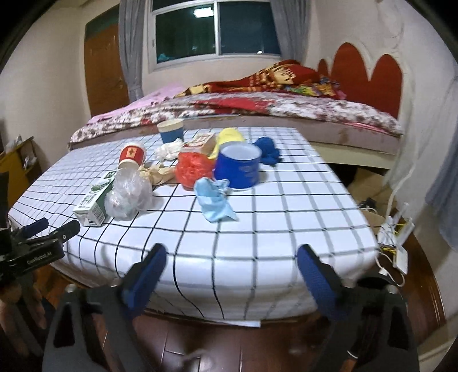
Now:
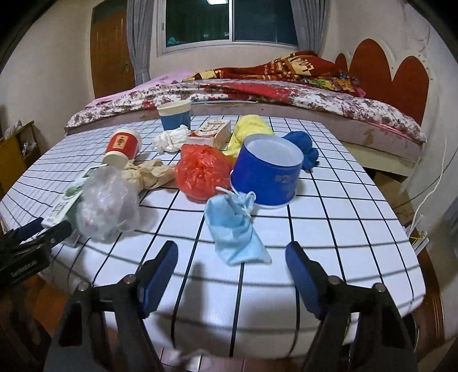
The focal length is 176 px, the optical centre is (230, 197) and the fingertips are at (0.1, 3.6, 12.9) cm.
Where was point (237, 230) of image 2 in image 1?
[214, 198]
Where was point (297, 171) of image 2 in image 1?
[256, 163]
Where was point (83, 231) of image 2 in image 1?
[109, 212]
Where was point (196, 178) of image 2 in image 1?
[189, 173]
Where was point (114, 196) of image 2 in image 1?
[135, 185]
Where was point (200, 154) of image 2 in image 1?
[191, 158]
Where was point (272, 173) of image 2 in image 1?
[237, 165]
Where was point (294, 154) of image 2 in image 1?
[254, 152]
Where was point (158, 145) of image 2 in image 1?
[160, 154]
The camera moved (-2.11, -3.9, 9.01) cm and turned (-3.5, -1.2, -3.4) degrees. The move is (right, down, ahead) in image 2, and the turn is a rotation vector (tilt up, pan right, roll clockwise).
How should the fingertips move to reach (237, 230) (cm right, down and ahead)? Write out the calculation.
Same point in image 1: (214, 198)
Lens distortion: small
With the camera's turn undone = (214, 198) rotated by (3.5, 1.2, 3.4) degrees = (218, 186)
Shift in y = 186 - 230 = -44 px
Pixels from centre = 186 - 197 = -11 px
Depth = (focal length * move down - pixels from centre * move ahead) / shift = (176 * (-3.9) - (-11) * 9.01) / (-44) = (-686.4 - (-99.11)) / (-44) = -587.29 / (-44) = 13.3 cm
Right of the camera = (x - centre x) * depth / focal length = (237 - 230) * 13.3 / 176 = 0.5 cm
Down from the camera = (y - centre y) * depth / focal length = (230 - 197) * 13.3 / 176 = 2.5 cm
From the fingertips = (right, down, depth) - fingertips = (0.5, 2.5, 13.3) - (0.1, 3.6, 12.9) = (0.4, -1.1, 0.4) cm
Is that point where the fingertips would close? maybe
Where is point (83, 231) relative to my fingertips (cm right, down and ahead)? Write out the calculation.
Same point in image 1: (109, 212)
Lens distortion: too large to triangulate
Depth by eye ≈ 14.1 cm
Right of the camera ≈ -16.4 cm
Down from the camera ≈ 3.8 cm
From the fingertips = (right, down, depth) - fingertips = (-16.4, 3.8, 14.1) - (0.1, 3.6, 12.9) = (-16.5, 0.2, 1.2) cm
Is that point where the fingertips would close? no
